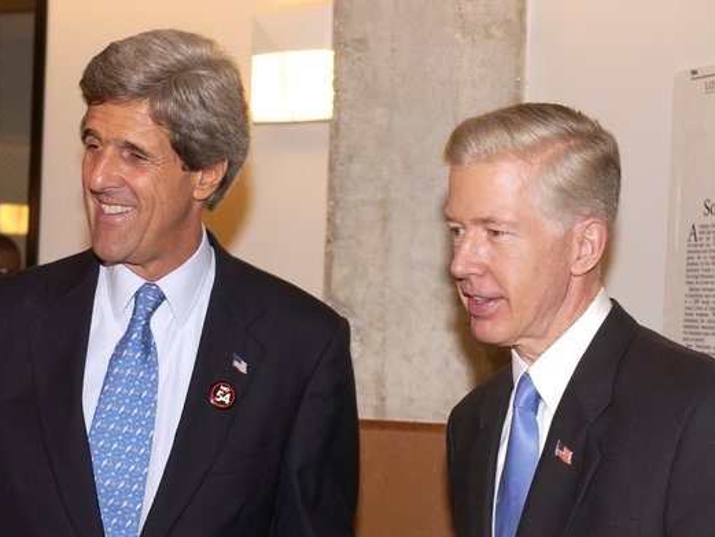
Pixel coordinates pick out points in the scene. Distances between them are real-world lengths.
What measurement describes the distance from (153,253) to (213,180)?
0.25m

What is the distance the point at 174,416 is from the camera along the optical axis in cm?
253

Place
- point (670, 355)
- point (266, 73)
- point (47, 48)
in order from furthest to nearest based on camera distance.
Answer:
point (47, 48) > point (266, 73) > point (670, 355)

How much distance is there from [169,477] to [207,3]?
10.5 feet

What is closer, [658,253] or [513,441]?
[513,441]

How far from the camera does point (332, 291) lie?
3907mm

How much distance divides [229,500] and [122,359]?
1.24 feet

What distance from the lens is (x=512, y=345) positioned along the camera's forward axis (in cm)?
240

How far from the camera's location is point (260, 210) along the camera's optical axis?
16.3ft

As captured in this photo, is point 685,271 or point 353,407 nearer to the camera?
point 353,407

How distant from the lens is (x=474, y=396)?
2.77 metres

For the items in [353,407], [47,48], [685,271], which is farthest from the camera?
[47,48]

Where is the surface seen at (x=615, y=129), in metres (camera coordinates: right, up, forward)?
(0.79, 0.42, 3.62)

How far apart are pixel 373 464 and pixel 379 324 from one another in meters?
0.45

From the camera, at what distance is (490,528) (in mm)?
2399

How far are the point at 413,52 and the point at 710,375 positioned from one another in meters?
1.99

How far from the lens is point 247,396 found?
2573 millimetres

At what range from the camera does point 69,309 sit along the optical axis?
8.50 ft

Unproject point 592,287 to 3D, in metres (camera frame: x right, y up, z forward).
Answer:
(0.48, -0.04, 2.41)

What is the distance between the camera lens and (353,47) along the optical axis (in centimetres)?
390

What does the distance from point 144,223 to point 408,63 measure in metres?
1.54

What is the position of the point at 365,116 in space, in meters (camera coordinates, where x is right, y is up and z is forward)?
(0.03, 0.50, 3.87)

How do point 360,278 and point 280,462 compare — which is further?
point 360,278
